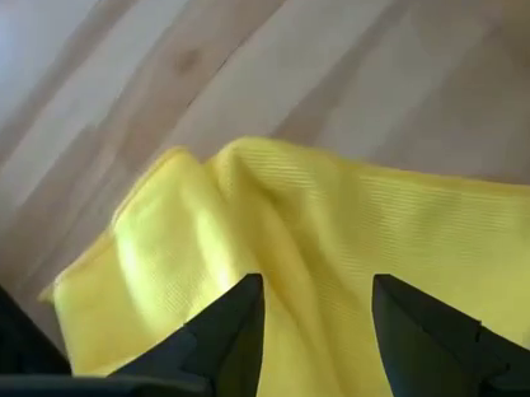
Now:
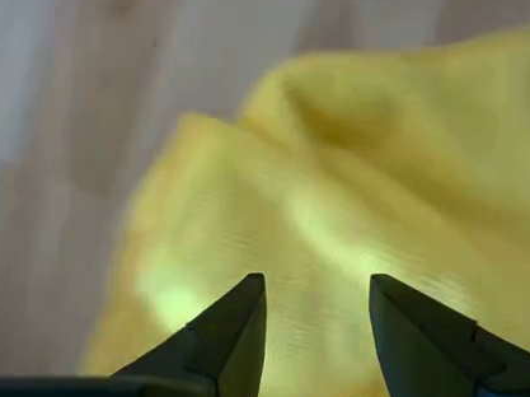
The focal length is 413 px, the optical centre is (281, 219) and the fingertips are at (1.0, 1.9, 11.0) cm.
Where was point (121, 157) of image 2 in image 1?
[147, 153]
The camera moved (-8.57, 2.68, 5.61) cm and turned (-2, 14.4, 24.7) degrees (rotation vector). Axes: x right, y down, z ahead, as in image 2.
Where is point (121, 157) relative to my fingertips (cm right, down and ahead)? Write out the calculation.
In image 1: (147, 153)
Lens distortion: small
With the camera's turn undone = (147, 153) rotated by (2, -14.4, -24.7) degrees = (0, 224)
Parallax in x = 0 - 121 = -121 px
Pixels from centre = 0 - 281 = -281 px
Depth = (focal length * move right - pixels from centre * move ahead) / parallax = (413 * (-8.57) - (-281) * 5.61) / (-121) = (-3539.41 - (-1576.41)) / (-121) = -1963 / (-121) = 16.2 cm
Right of the camera = (x - centre x) * depth / focal length = (121 - 281) * 16.2 / 413 = -6.3 cm
Down from the camera = (y - centre y) * depth / focal length = (157 - 219) * 16.2 / 413 = -2.4 cm
From the fingertips = (right, down, depth) - fingertips = (-6.3, -2.4, 16.2) - (1.0, 1.9, 11.0) = (-7.3, -4.3, 5.2) cm
Between the fingers? no
